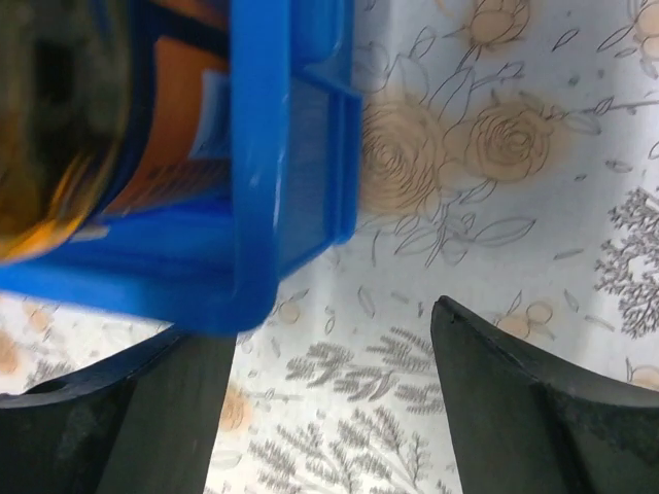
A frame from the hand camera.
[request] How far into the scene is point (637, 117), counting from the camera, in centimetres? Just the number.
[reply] 13.7
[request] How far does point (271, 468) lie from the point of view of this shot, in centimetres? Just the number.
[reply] 21.3
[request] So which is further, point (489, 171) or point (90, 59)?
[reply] point (489, 171)
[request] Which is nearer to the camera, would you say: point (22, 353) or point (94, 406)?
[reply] point (94, 406)
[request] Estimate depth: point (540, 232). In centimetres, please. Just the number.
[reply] 15.3
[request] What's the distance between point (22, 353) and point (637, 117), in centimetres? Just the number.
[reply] 31.2
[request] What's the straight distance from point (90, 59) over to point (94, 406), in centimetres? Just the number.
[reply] 5.0
